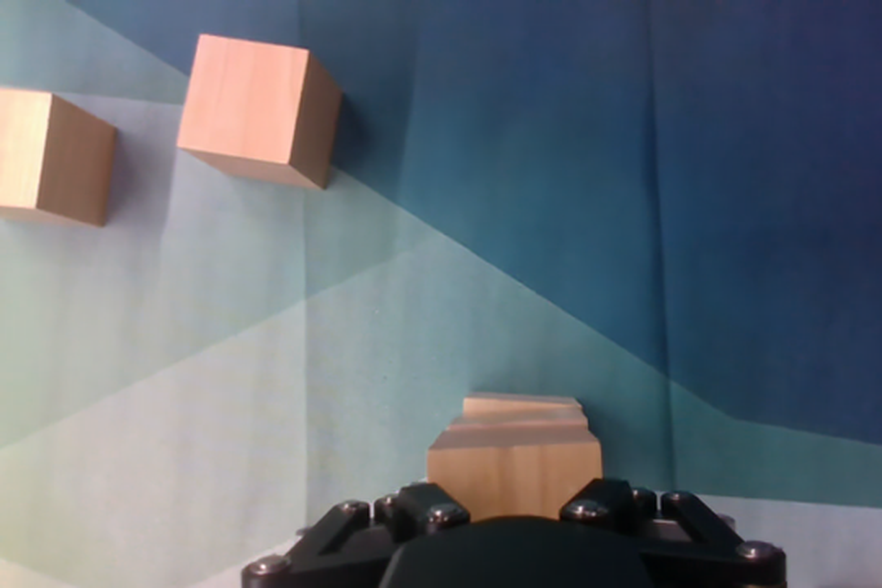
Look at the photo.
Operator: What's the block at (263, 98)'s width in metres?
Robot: 0.078 m.
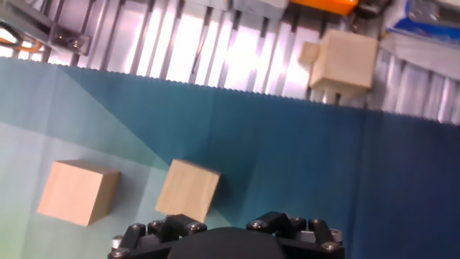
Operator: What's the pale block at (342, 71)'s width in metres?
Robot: 0.067 m.
